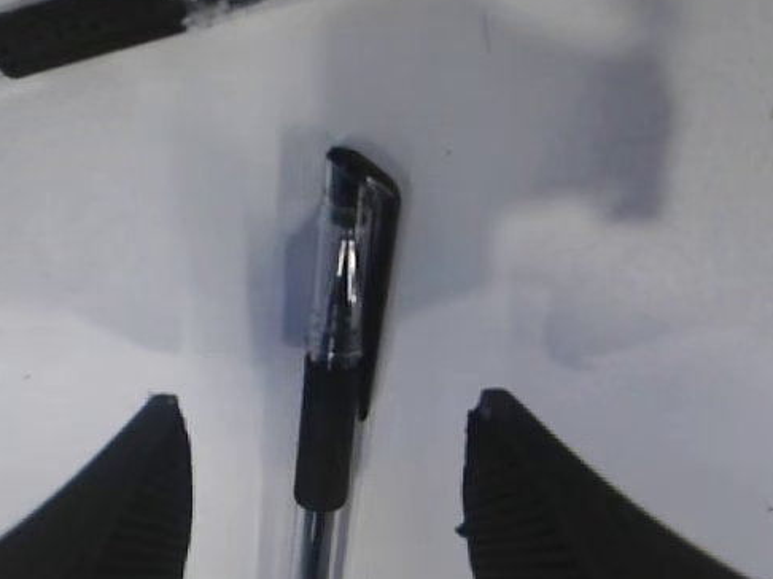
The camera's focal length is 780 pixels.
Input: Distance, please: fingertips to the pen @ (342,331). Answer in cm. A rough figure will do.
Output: About 2 cm straight-line.
